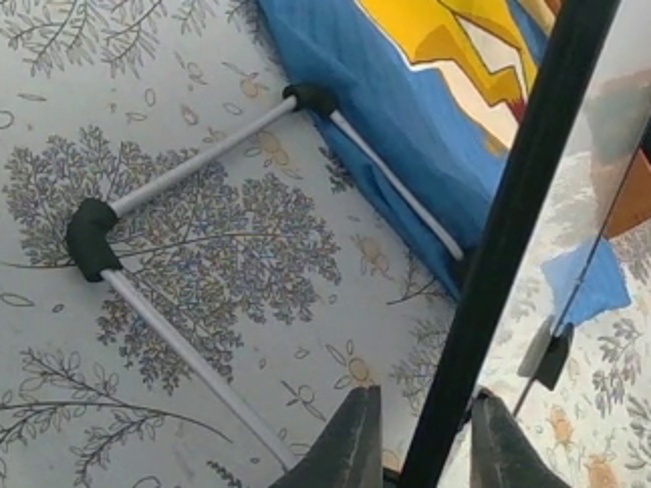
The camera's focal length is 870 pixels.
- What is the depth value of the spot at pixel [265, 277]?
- Roughly 12.2 inches.
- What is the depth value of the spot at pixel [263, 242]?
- Roughly 12.5 inches.
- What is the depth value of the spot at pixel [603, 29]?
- Roughly 3.7 inches.
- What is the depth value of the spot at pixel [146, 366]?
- Roughly 10.1 inches.
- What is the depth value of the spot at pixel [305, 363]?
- Roughly 12.0 inches.
